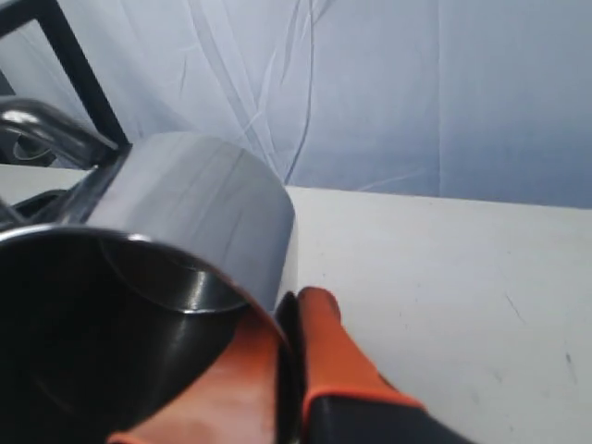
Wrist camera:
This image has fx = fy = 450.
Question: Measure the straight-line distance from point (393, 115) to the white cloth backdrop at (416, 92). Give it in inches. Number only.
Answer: 1.7

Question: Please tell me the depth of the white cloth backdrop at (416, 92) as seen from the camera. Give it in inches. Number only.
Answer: 21.9

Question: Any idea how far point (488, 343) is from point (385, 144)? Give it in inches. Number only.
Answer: 12.1

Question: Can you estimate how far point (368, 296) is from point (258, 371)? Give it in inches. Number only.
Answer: 15.2

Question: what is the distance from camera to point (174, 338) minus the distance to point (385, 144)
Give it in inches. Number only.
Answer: -18.4

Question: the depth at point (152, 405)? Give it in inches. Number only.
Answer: 5.4

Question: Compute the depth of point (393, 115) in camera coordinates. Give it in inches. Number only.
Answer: 23.1

